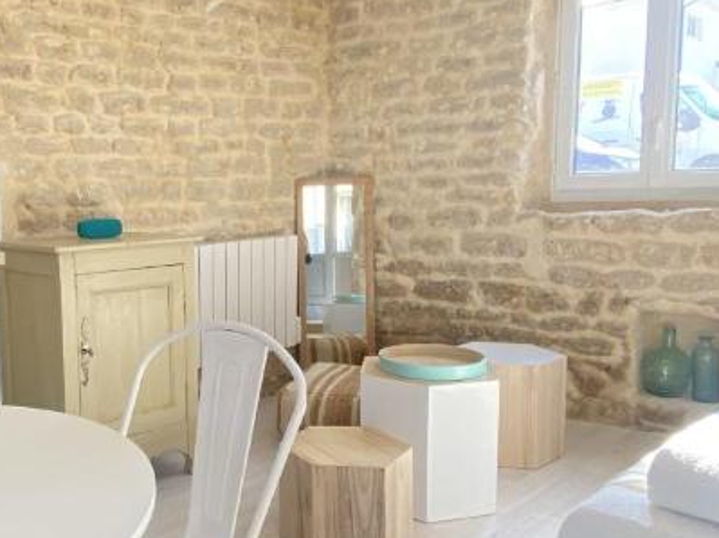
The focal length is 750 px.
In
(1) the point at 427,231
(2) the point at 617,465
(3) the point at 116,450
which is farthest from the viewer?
(1) the point at 427,231

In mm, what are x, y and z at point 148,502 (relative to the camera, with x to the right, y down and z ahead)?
(-302, 332, 1018)

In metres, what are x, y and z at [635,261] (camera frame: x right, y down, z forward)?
(1.24, -0.03, 3.93)

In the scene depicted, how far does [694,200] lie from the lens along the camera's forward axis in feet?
12.9

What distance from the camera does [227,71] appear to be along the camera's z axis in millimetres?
4066

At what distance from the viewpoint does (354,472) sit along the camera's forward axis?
94.9 inches

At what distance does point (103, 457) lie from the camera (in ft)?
3.78

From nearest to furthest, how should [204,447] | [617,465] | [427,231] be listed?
1. [204,447]
2. [617,465]
3. [427,231]

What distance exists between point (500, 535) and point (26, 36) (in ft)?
8.98

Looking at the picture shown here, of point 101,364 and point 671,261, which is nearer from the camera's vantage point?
point 101,364

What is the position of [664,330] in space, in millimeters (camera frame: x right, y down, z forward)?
(1382, 300, 3962)

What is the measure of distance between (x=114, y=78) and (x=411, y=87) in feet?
5.76

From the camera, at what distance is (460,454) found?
2.87 metres

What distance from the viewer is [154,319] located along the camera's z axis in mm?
2958

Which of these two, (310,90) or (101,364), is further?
(310,90)

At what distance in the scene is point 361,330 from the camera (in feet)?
15.1

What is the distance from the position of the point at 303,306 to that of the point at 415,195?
0.91 meters

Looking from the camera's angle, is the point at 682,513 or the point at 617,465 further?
the point at 617,465

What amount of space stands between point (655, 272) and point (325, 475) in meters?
2.16

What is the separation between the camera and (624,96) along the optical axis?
406 centimetres

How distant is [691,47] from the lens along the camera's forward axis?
3884mm

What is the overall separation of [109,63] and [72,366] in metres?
1.54

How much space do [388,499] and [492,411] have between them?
64cm
